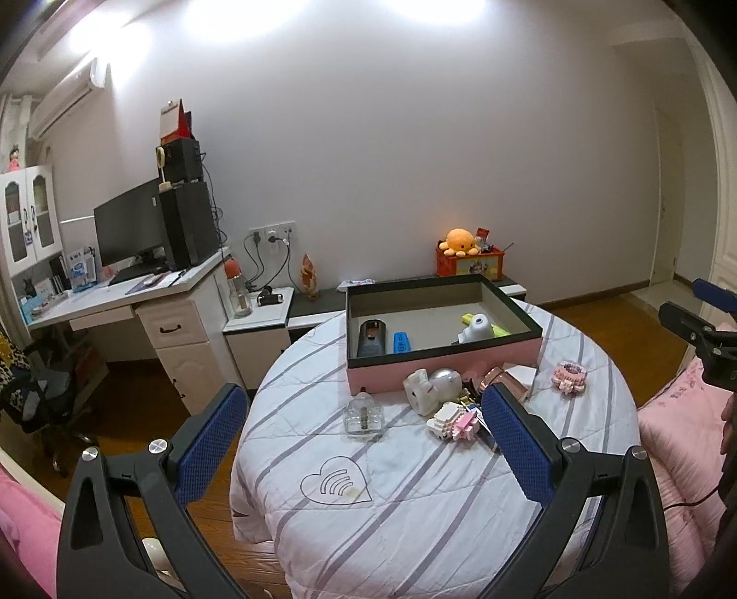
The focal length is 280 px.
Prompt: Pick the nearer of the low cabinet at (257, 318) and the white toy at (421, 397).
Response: The white toy.

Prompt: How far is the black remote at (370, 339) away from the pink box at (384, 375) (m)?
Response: Somewhere around 0.104 metres.

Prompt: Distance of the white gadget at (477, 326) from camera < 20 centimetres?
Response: No

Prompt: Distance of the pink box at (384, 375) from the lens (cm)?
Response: That's 34.5 centimetres.

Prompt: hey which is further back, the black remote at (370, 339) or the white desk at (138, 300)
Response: The more distant is the white desk.

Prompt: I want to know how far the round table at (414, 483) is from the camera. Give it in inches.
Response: Roughly 9.0 inches from the viewpoint.

